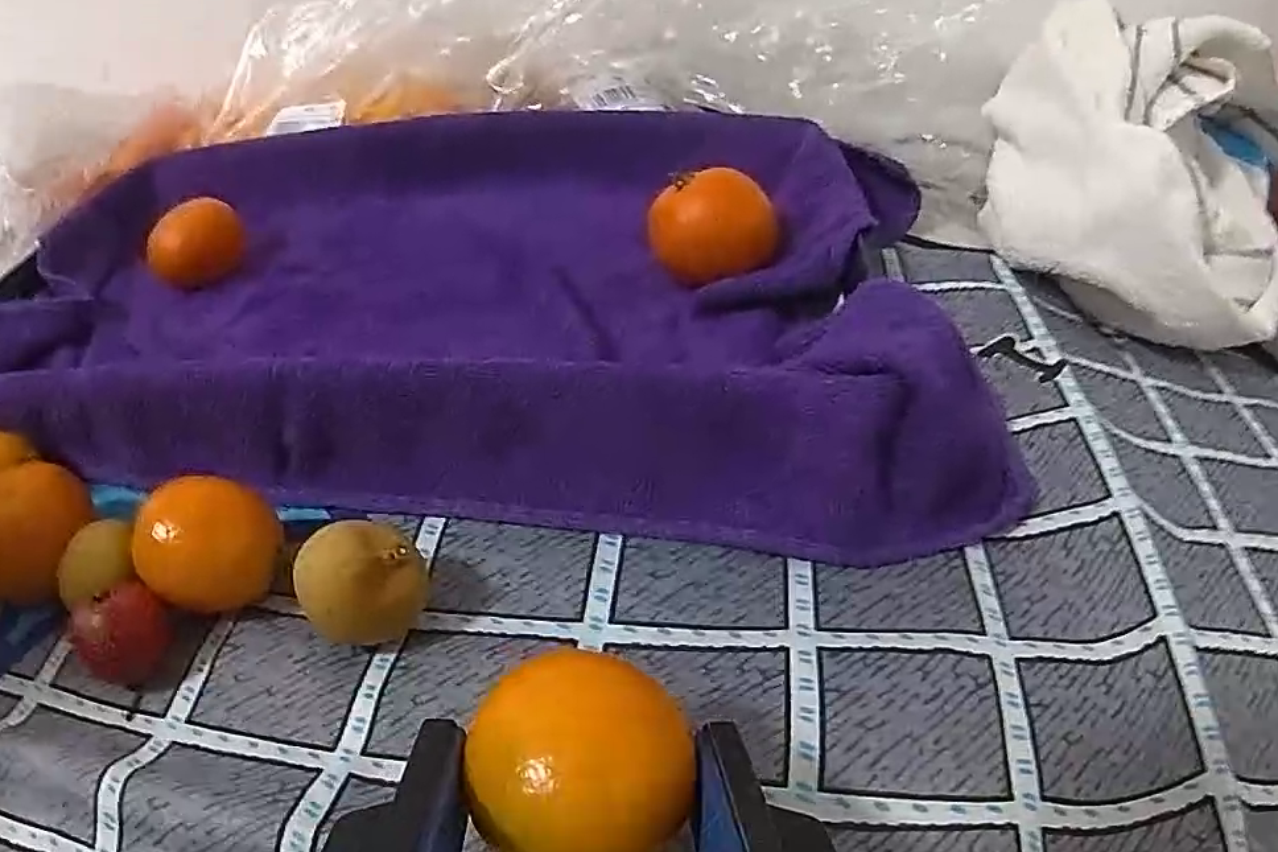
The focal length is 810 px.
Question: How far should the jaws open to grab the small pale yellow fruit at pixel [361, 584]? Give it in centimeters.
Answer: 2.8 centimeters.

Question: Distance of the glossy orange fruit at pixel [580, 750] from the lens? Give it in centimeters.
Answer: 10.2 centimeters.

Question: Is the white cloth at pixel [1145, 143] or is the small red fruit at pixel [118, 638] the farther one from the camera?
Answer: The white cloth.

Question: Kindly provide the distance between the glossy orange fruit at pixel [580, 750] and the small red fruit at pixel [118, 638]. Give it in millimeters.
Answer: 114 millimeters.

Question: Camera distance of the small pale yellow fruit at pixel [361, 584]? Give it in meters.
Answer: 0.157 meters.

